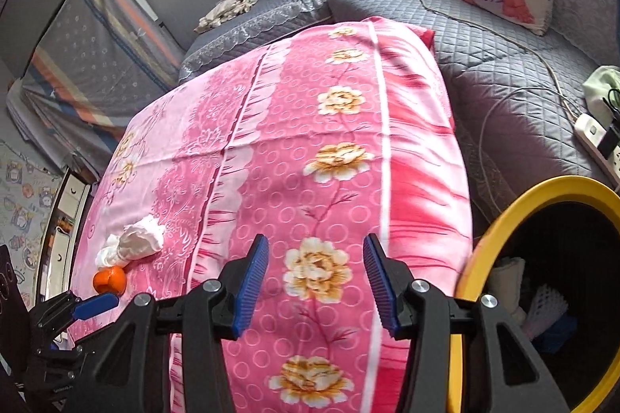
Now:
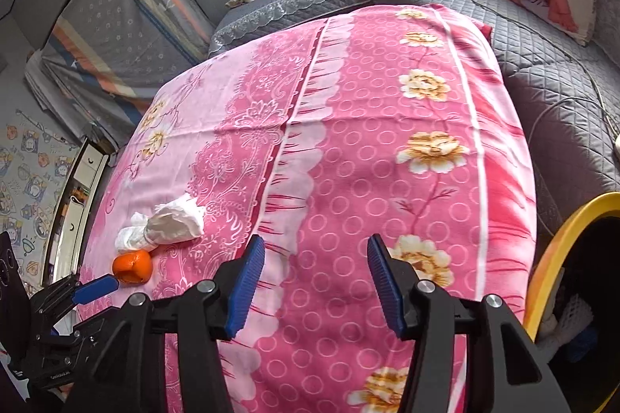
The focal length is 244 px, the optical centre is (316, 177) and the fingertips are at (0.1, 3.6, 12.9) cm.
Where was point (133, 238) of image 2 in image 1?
[109, 256]
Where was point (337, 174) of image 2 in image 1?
[258, 189]
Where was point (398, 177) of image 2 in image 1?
[305, 187]
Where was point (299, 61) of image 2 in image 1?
[241, 89]
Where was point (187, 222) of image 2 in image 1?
[149, 239]
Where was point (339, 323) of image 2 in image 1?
[259, 315]
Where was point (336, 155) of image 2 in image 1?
[258, 173]
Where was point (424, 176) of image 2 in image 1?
[327, 184]
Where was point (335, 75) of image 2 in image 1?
[267, 100]
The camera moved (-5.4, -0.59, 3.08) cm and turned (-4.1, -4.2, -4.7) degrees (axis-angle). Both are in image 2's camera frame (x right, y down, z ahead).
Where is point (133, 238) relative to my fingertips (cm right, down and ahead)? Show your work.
In image 1: (109, 256)
Lens distortion: too large to triangulate
Estimated depth ≈ 23.5 cm
Right of the camera ≈ -23.0 cm
Down from the camera ≈ 7.7 cm
Offset = (right, down, depth) - fingertips = (-23.0, 7.7, 23.5) - (0.1, 3.6, 12.9) = (-23.1, 4.1, 10.6) cm
Would the fingertips close on that exact spot? no
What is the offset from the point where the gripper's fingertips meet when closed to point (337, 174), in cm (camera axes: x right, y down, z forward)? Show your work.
In image 1: (258, 189)
Lens distortion: small
Corrected for the turn = (258, 189) rotated by (4.1, 4.2, 4.7) degrees = (277, 167)
Shift in x = 277 - 337 = -60 px
Pixels from centre = 277 - 316 = -39 px
Depth = (focal length * move right - pixels from centre * move ahead) / shift = (244 * (-5.4) - (-39) * 3.08) / (-60) = (-1317.6 - (-120.12)) / (-60) = -1197.48 / (-60) = 20.0 cm
Right of the camera = (x - centre x) * depth / focal length = (337 - 316) * 20.0 / 244 = 1.7 cm
Down from the camera = (y - centre y) * depth / focal length = (174 - 177) * 20.0 / 244 = -0.2 cm
Offset = (right, down, depth) - fingertips = (1.7, -0.2, 20.0) - (0.1, 3.6, 12.9) = (1.6, -3.8, 7.1) cm
Would the fingertips close on that exact spot? no
